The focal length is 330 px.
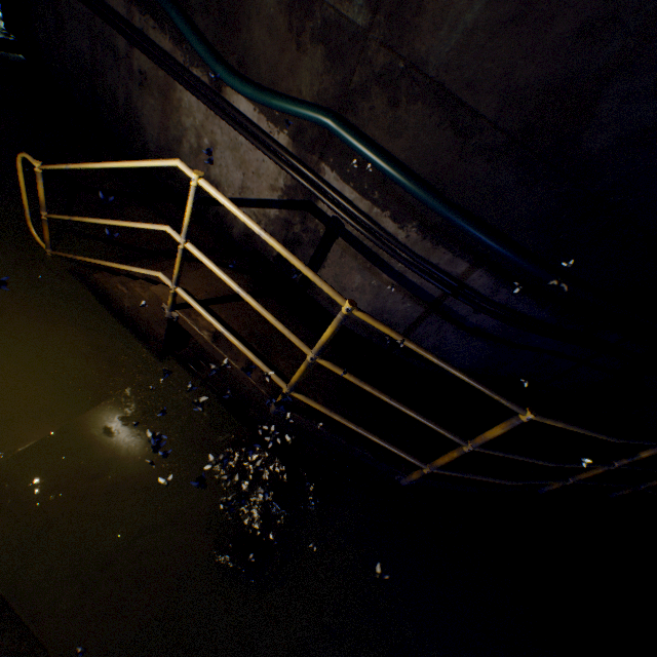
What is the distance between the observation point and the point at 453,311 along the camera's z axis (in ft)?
10.8

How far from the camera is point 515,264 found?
8.98 feet

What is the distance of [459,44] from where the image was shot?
2.08 metres

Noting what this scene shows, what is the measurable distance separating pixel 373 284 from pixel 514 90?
1804 millimetres

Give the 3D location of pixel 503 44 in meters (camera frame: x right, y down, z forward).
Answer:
(1.04, -1.68, 1.95)

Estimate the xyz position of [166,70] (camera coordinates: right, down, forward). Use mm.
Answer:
(-1651, -2636, 3354)

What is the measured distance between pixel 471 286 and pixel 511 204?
0.79 m

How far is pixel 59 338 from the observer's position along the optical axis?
322 centimetres

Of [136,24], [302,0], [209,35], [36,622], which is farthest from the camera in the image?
[136,24]

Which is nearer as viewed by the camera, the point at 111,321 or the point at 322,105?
the point at 322,105

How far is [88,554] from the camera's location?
2.37 m

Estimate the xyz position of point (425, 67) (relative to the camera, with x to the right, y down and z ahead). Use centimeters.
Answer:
(67, -180, 226)

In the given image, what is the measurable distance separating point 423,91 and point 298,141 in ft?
3.94

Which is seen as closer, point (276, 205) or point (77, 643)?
point (77, 643)

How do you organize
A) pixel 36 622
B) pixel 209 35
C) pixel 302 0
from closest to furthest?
pixel 36 622 → pixel 302 0 → pixel 209 35

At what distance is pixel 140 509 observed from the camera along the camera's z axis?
2662 mm

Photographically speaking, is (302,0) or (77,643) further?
(302,0)

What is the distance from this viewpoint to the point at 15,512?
2336 millimetres

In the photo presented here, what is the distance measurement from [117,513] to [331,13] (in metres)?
4.13

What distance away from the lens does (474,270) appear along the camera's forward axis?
2969 mm

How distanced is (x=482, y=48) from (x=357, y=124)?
100 cm

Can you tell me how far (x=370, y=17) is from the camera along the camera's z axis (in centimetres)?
229

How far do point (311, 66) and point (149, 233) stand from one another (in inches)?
109
